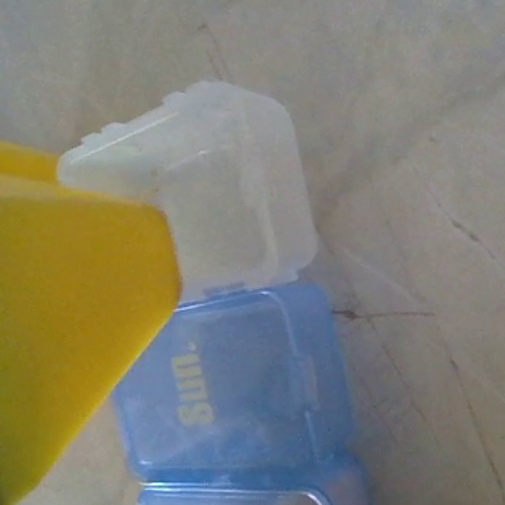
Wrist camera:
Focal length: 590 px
**Does the blue pill box seen at [240, 390] measure less than 5 centimetres from side to side?**
yes

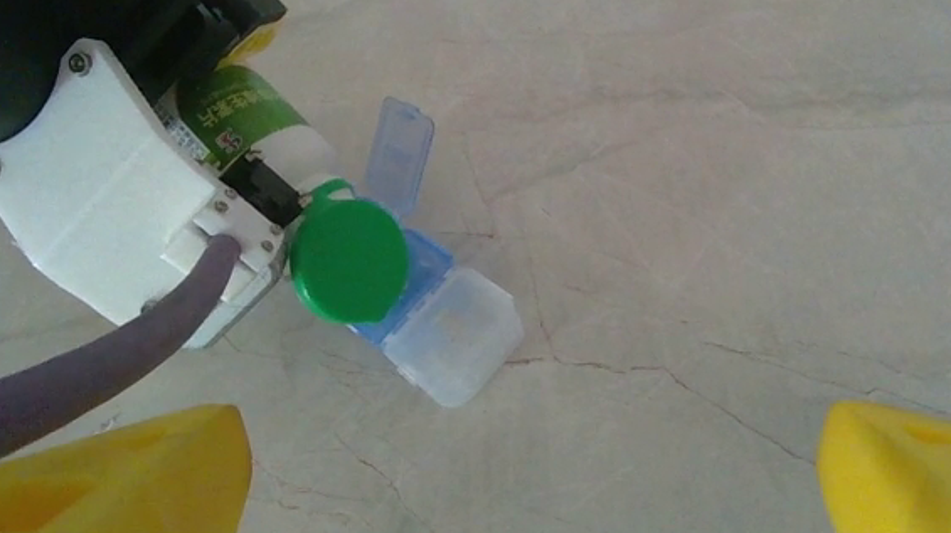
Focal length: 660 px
**Does the green cap seen at [349, 248] measure less than 7 centimetres from side to side?**
yes

